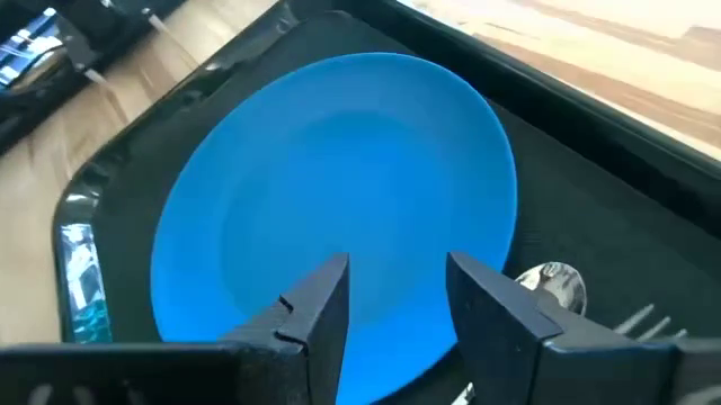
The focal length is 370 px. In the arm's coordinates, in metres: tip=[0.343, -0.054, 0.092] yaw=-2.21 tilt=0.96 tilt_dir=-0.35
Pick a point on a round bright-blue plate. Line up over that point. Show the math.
Round bright-blue plate: at (354, 163)
Spot straight below the gripper: (460, 330)
Gap right in the picture ≈ -0.057 m
Gap up in the picture ≈ 0.116 m
Picture right, in the arm's axes = (cos(yaw), sin(yaw)) = (cos(-2.21), sin(-2.21)) = (-0.597, -0.803)
Picture up, in the arm's axes = (-sin(yaw), cos(yaw)) = (0.803, -0.597)
Move = gap right · picture right + gap up · picture up = -0.057 · (-0.597, -0.803) + 0.116 · (0.803, -0.597) = (0.127, -0.023) m
New position = tip + move = (0.343, -0.054) + (0.127, -0.023) = (0.470, -0.077) m
Length of the move = √(0.127² + (-0.023)²) = 0.129 m
Lined up before the move (within 0.02 m)? 0.129 ≥ 0.02, so no
